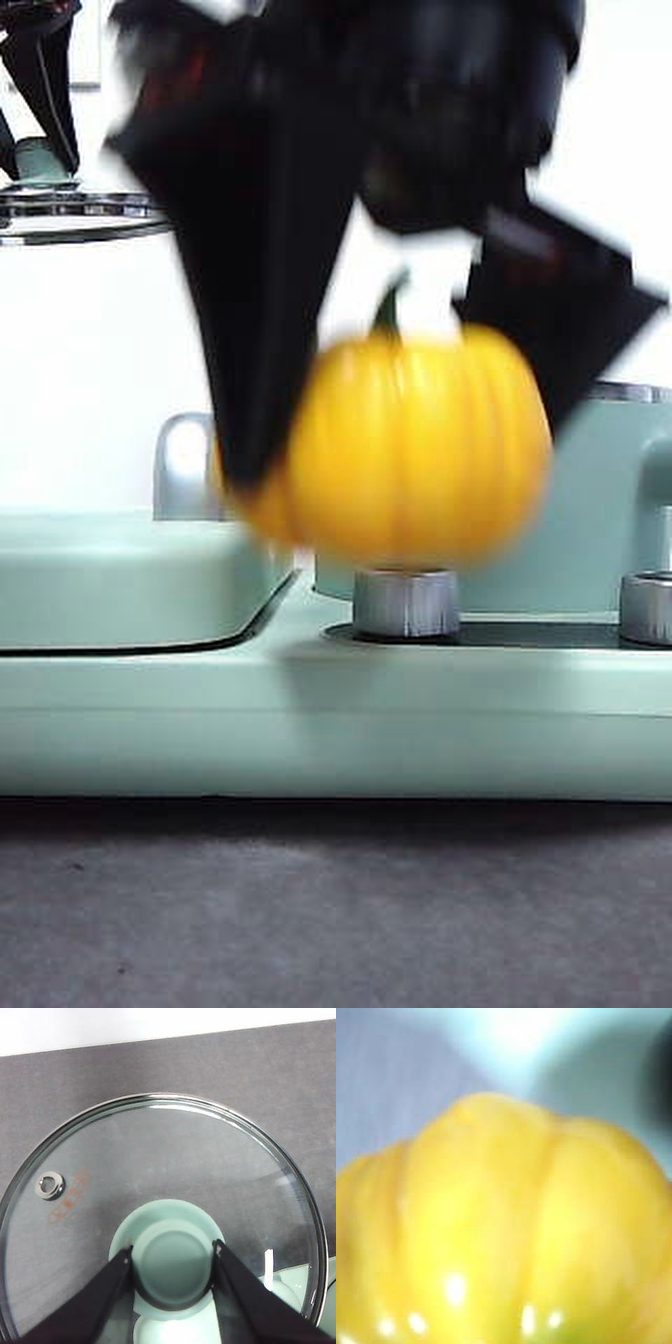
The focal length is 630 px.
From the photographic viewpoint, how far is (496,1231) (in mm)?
79

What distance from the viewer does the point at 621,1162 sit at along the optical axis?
0.091m

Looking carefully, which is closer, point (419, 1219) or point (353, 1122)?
point (419, 1219)

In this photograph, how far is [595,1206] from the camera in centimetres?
8.3

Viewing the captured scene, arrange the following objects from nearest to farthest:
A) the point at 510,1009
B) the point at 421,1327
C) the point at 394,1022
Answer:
the point at 421,1327 < the point at 510,1009 < the point at 394,1022

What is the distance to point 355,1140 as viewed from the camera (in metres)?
0.228

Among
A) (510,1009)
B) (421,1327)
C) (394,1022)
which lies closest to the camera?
(421,1327)

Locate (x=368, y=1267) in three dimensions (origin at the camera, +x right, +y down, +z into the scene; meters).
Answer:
(-0.017, 0.011, 0.079)

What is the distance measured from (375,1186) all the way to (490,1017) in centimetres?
7.4

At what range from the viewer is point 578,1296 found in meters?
0.076

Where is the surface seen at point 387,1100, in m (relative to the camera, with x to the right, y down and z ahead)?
(-0.040, -0.026, 0.221)

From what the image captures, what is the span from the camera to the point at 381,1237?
0.267ft

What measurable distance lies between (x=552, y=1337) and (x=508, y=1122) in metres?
0.033

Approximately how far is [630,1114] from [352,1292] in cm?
9.3

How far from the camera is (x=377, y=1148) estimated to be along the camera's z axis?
0.746 ft

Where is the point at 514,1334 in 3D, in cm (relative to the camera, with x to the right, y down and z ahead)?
(0.1, 1.8, 7.5)

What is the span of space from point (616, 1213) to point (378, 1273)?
31 millimetres

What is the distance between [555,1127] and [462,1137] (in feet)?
0.049

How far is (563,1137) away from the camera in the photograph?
0.094 meters

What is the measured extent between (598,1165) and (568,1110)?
0.067 metres

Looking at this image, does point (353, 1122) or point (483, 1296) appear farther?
point (353, 1122)

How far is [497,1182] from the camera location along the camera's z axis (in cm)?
8.4
